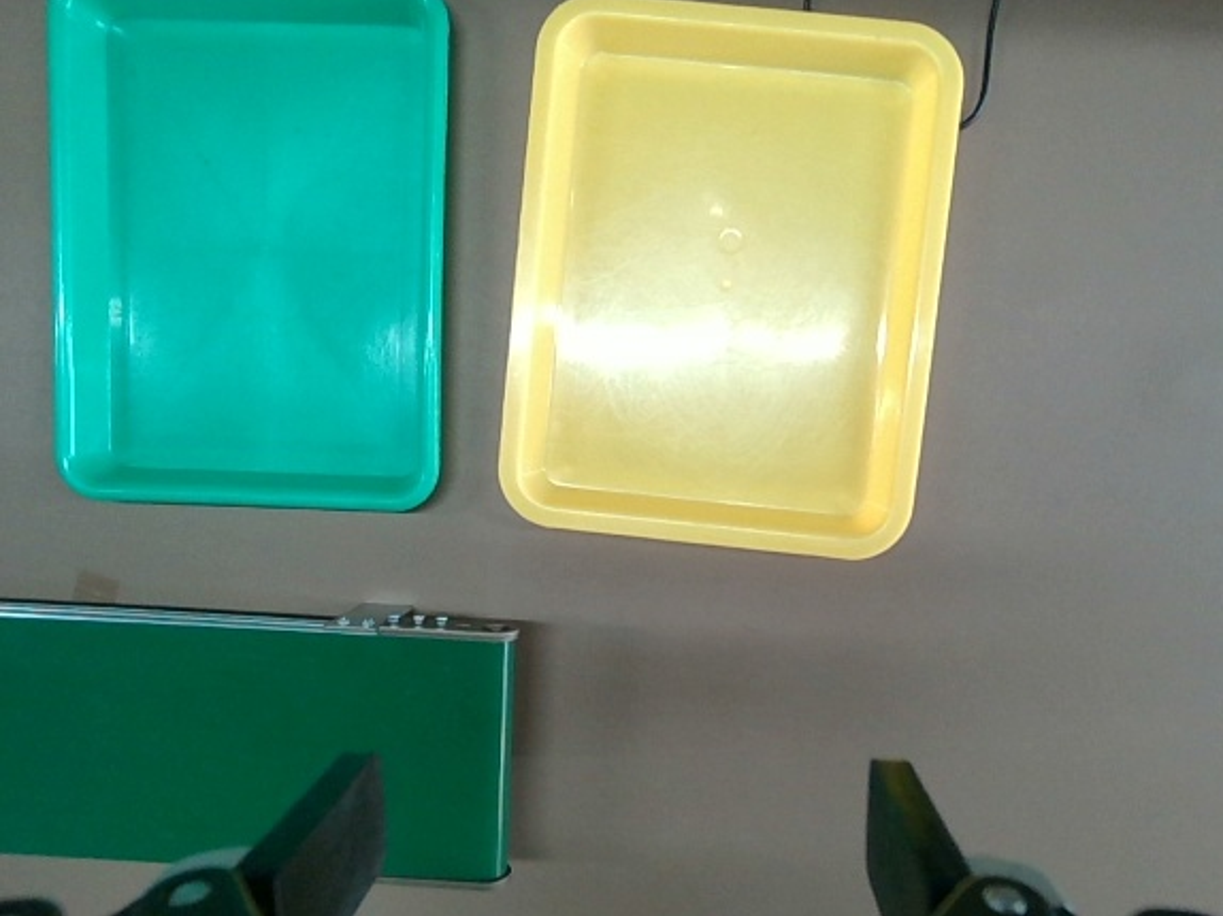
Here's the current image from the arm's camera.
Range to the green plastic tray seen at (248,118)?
around 540 mm
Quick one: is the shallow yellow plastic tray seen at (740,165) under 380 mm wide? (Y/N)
Y
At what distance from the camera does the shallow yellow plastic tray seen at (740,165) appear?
around 536 mm
